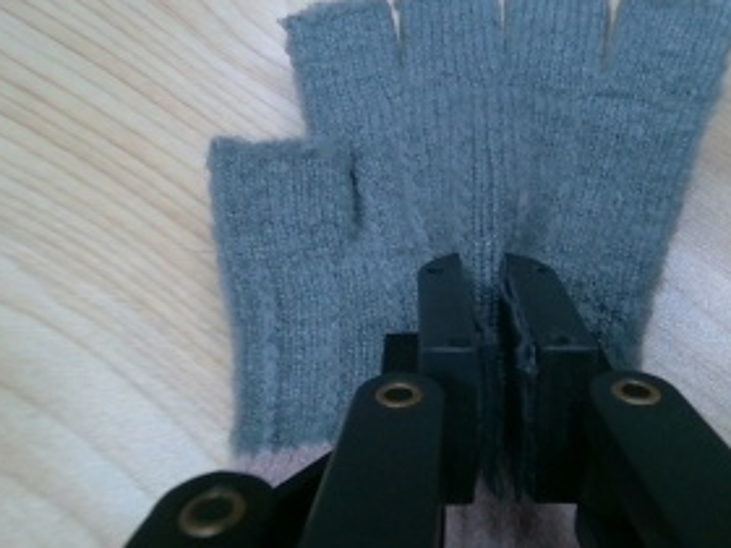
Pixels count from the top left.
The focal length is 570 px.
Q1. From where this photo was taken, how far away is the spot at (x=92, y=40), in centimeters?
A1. 16.0 centimeters

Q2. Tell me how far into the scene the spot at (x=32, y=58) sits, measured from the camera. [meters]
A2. 0.161 meters

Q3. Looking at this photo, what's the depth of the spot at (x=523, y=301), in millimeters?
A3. 81 millimeters

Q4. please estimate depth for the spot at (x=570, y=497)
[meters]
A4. 0.073 meters

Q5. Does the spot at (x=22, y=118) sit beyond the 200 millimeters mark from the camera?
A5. no

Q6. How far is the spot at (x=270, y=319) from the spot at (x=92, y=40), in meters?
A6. 0.106 meters

